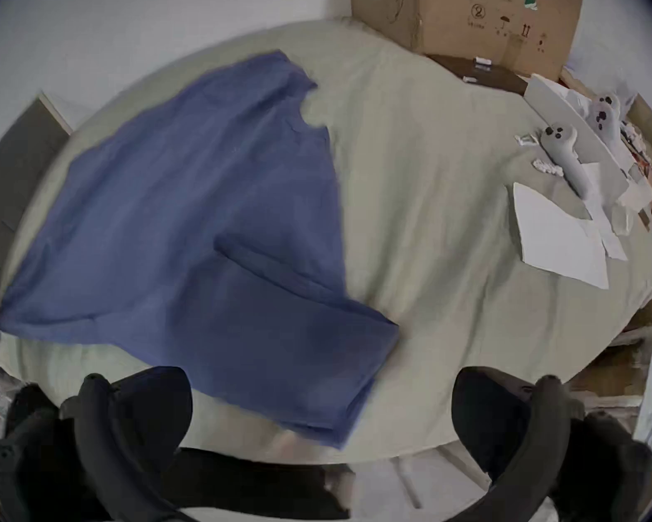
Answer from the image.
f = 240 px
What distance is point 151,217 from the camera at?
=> approximately 19.4 centimeters
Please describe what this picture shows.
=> A blue garment lies partly folded on a pale green cloth-covered surface, with a cardboard box, white paper and small grey figures with faces nearby, and two dark gripper assemblies in the foreground.
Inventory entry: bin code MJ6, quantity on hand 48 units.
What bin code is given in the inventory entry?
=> The bin code given is MJ6.
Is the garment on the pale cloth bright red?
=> No, it is blue.
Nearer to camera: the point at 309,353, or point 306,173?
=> the point at 309,353
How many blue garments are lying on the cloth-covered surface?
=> There is one blue garment.
